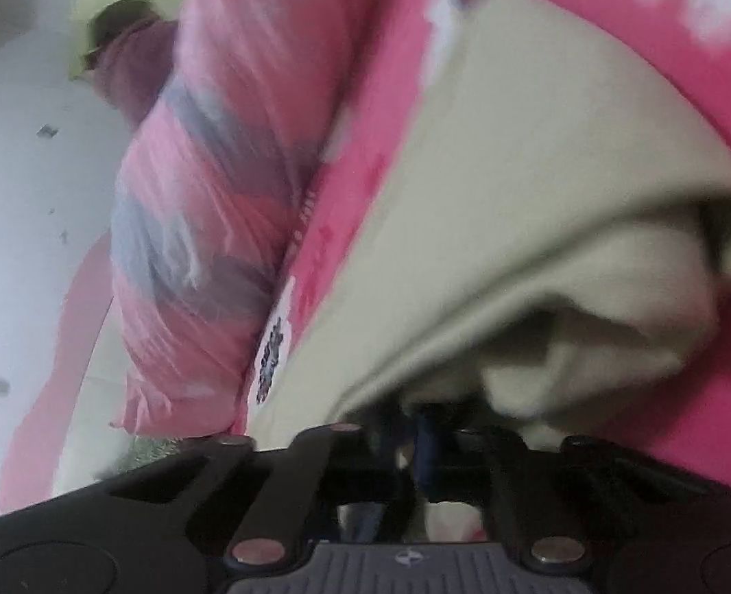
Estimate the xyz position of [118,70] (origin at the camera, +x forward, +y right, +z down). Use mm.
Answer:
(980, -567, -501)

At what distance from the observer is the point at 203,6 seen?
573 mm

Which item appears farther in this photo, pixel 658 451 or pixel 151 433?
pixel 151 433

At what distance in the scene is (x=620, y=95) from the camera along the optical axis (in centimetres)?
9.0

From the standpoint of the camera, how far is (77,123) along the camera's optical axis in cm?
190.9

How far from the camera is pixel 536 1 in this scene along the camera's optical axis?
182mm

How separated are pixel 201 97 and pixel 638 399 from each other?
2.163 ft

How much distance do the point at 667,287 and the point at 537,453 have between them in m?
0.04

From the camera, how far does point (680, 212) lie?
6.6 cm

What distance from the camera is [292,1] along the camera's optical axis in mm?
533

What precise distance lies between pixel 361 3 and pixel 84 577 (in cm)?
65.5

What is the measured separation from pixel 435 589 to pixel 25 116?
2486 mm

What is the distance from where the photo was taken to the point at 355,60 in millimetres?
627

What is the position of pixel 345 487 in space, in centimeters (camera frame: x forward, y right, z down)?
(9.3, -0.4, 3.6)

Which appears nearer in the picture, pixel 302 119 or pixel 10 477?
pixel 302 119

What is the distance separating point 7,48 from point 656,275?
121.53 inches

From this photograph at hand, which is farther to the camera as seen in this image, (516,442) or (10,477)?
(10,477)

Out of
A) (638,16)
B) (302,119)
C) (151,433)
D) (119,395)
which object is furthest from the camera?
(119,395)

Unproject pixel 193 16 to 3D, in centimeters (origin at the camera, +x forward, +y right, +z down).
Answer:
(58.9, -23.9, -37.2)

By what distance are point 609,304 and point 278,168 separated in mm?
677

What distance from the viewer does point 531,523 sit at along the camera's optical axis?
2.42 inches

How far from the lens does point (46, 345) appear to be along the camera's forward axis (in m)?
1.32

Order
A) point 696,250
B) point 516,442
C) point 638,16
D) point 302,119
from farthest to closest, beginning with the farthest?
point 302,119 > point 638,16 > point 516,442 > point 696,250
